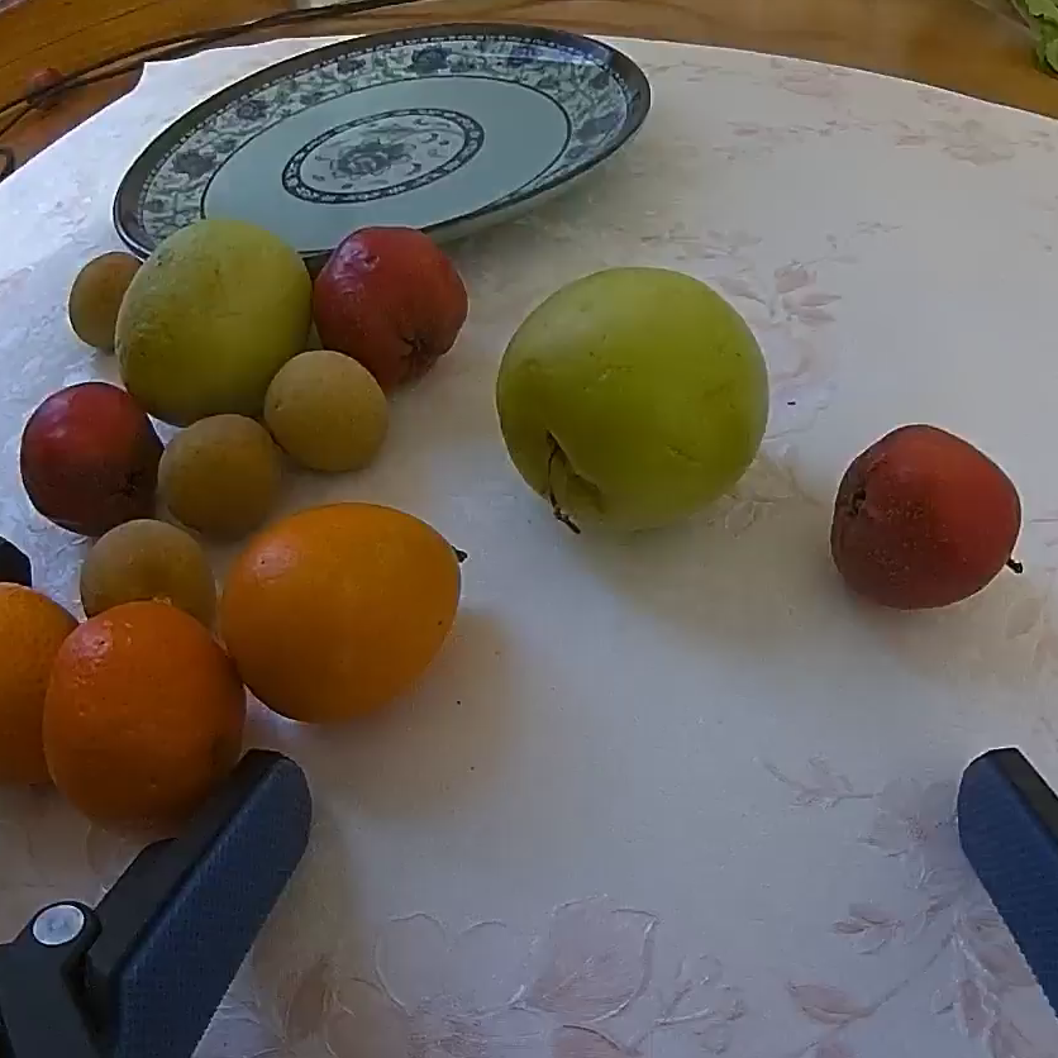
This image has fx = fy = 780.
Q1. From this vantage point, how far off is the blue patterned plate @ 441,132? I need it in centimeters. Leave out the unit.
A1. 23.5

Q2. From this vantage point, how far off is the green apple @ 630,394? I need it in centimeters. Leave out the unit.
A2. 11.6

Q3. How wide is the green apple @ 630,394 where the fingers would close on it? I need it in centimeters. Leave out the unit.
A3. 4.5

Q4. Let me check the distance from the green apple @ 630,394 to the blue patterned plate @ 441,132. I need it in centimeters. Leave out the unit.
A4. 17.9

